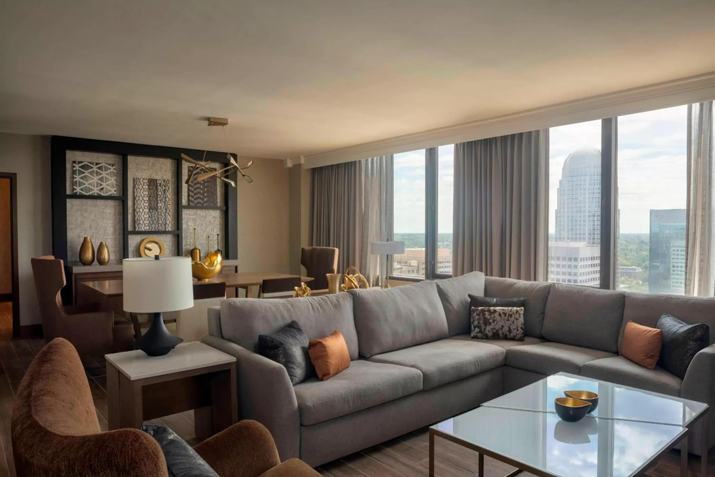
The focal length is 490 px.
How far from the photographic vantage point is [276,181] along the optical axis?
8539 mm

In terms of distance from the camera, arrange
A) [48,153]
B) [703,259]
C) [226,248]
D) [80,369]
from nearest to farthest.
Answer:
1. [80,369]
2. [703,259]
3. [48,153]
4. [226,248]

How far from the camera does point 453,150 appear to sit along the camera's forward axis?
6.18m

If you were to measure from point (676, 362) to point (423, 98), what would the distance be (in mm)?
2899

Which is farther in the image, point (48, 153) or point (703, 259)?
point (48, 153)

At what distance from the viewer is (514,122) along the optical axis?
5227mm

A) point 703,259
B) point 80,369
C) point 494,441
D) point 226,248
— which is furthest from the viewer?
point 226,248

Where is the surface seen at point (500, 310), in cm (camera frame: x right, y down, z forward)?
(120, 60, 409)

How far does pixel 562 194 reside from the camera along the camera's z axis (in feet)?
16.8

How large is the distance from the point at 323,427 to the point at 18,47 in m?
3.09

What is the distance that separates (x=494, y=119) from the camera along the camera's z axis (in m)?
5.36

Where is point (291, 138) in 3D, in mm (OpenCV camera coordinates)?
(-885, -1333, 6504)

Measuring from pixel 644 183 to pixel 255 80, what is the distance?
3623 mm

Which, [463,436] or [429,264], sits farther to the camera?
[429,264]

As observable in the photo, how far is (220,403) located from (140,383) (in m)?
0.56

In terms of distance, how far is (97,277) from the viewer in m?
6.33

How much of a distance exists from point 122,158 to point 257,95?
136 inches

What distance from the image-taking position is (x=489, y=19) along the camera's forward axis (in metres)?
2.83

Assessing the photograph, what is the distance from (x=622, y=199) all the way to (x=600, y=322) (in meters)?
1.58

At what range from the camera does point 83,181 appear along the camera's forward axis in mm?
6566

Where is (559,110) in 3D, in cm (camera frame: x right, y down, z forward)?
(199, -126, 480)

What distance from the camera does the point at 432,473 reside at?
7.51 feet

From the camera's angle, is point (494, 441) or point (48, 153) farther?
point (48, 153)
